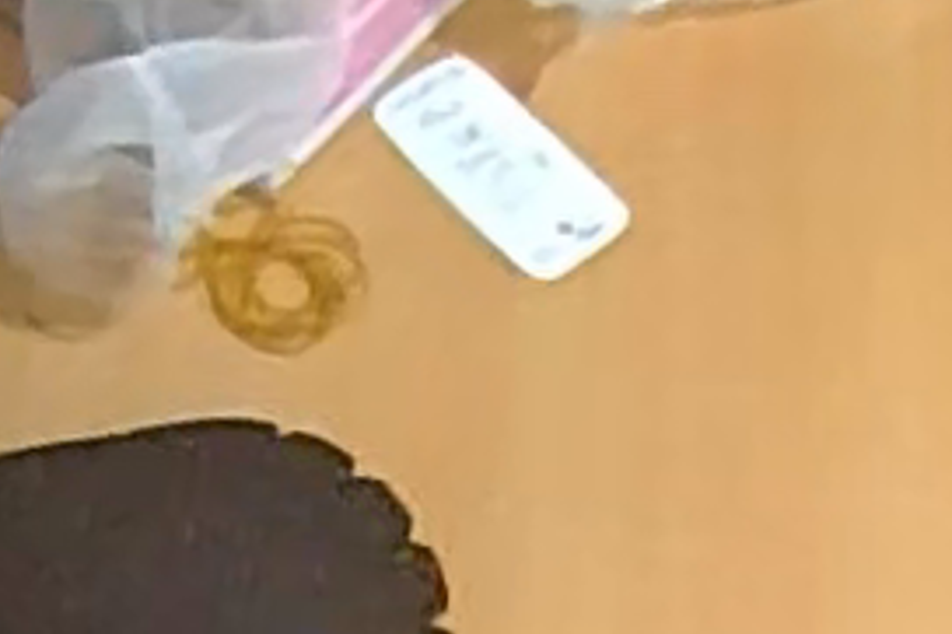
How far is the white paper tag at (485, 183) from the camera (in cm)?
91.4
